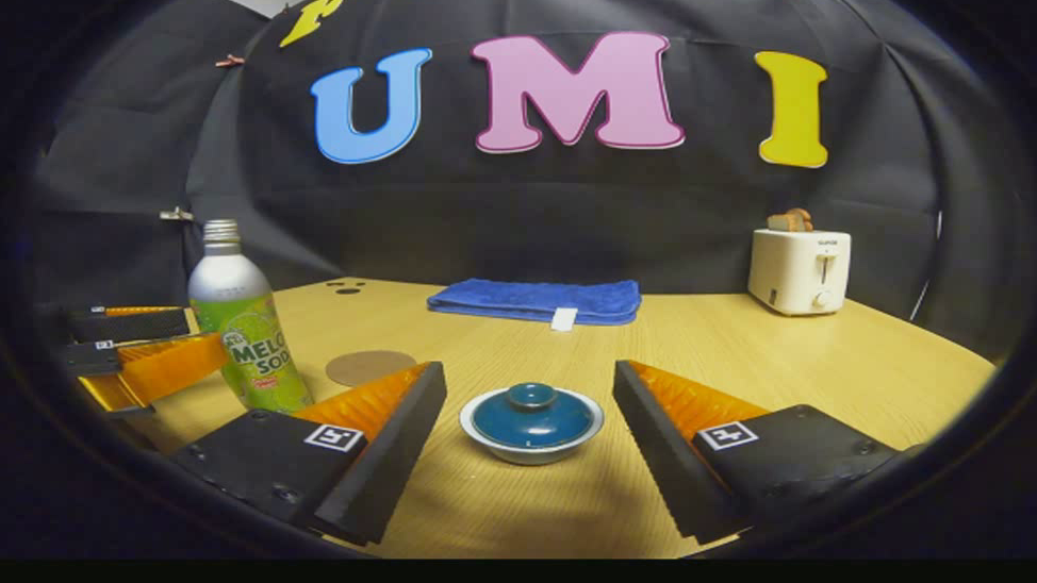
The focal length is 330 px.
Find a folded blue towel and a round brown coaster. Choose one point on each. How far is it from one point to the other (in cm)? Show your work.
Folded blue towel: at (536, 299), depth ≈ 53.1 cm
Round brown coaster: at (371, 367), depth ≈ 29.2 cm
Difference across the image ≈ 18.7 cm
Depth difference = 53.1 − 29.2 = 23.9 cm
Straight-line distance = √(difference across the image² + depth difference²) = √(18.7² + 23.9²) = 30.3 cm
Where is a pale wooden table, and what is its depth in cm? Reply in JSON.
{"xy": [697, 351], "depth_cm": 32.6}
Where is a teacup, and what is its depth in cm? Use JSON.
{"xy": [532, 423], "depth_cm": 15.2}
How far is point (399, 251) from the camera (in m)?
0.655
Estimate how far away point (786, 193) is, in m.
0.459
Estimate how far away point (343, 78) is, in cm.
50.5
